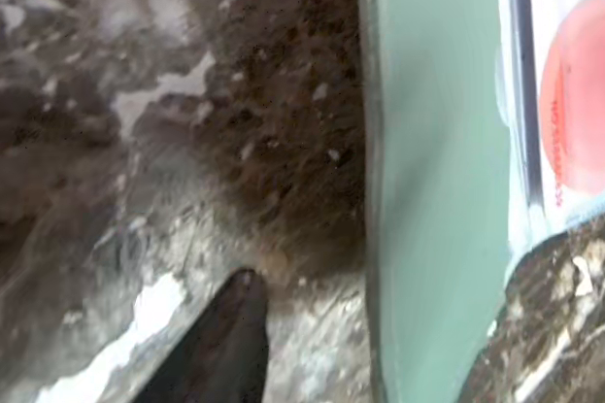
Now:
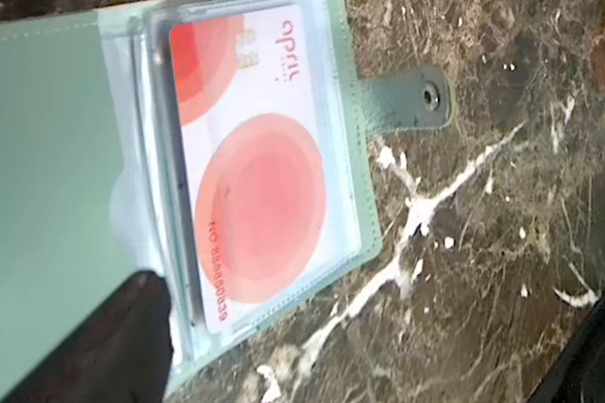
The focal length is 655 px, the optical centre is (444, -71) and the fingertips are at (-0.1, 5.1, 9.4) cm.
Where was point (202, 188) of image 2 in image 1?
[547, 63]
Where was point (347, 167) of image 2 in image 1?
out of view
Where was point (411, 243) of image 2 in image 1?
out of view
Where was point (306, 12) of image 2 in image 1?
out of view
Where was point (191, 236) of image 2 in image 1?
[533, 112]
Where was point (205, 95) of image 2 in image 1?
out of view
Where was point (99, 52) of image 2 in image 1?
out of view
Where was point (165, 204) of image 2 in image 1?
[512, 74]
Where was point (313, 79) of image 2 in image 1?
out of view
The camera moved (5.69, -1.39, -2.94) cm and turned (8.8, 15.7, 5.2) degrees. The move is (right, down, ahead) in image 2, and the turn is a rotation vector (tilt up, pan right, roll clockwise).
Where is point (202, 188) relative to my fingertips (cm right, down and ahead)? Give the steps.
In image 1: (547, 63)
Lens distortion: small
Corrected for the turn = (547, 63) rotated by (-8.8, -15.7, -5.2) degrees = (384, 169)
Disparity in x = 384 - 202 = 182 px
Pixels from centre = 384 - 444 = -60 px
Depth = (focal length * move right - pixels from centre * move ahead) / disparity = (655 * 5.69 - (-60) * (-2.94)) / 182 = (3726.95 - 176.4) / 182 = 3550.55 / 182 = 19.5 cm
Right of the camera ≈ -7.2 cm
Down from the camera ≈ 7.2 cm
From the fingertips = (right, down, depth) - fingertips = (-7.2, 7.2, 19.5) - (-0.1, 5.1, 9.4) = (-7.1, 2.1, 10.1) cm
Between the fingers? no
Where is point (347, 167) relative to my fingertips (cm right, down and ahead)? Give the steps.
In image 1: out of view, so can't triangulate
Depth by eye ≈ 24.9 cm
Right of the camera ≈ -3.7 cm
Down from the camera ≈ 8.5 cm
From the fingertips = (right, down, depth) - fingertips = (-3.7, 8.5, 24.9) - (-0.1, 5.1, 9.4) = (-3.6, 3.4, 15.5) cm
Between the fingers? no
